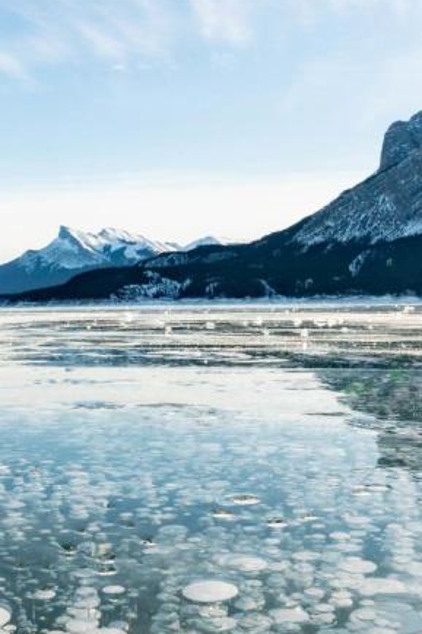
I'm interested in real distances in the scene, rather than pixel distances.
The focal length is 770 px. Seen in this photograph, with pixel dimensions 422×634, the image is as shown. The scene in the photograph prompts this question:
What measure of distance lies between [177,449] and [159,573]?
5.21m

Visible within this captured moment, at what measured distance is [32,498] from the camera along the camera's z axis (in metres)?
8.09

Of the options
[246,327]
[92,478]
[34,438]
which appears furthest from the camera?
[246,327]

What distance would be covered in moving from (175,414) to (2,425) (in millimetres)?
3204

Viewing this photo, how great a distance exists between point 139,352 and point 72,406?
50.9ft

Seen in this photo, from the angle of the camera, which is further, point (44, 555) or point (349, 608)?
point (44, 555)

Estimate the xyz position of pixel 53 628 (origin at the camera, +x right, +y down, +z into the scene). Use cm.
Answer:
(-102, 200, 472)

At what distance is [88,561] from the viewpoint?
6.05 m

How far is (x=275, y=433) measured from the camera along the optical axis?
40.1 feet

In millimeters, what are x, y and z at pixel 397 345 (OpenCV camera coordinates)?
(8012, 1315, 33828)

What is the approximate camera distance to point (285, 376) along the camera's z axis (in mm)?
21254

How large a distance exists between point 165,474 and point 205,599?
422 cm

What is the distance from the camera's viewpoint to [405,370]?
74.5 ft

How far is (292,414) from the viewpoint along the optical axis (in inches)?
562

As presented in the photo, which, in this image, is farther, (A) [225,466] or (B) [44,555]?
(A) [225,466]

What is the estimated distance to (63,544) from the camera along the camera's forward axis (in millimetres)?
6511

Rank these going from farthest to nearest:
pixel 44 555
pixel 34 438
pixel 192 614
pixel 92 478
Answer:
pixel 34 438 > pixel 92 478 > pixel 44 555 > pixel 192 614

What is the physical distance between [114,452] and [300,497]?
3.39 m

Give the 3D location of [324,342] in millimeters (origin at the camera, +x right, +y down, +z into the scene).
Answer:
(5350, 1296, 36988)

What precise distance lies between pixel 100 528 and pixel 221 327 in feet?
161

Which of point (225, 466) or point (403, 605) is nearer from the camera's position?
point (403, 605)

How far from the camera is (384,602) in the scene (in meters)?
5.17

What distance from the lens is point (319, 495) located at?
8294 millimetres
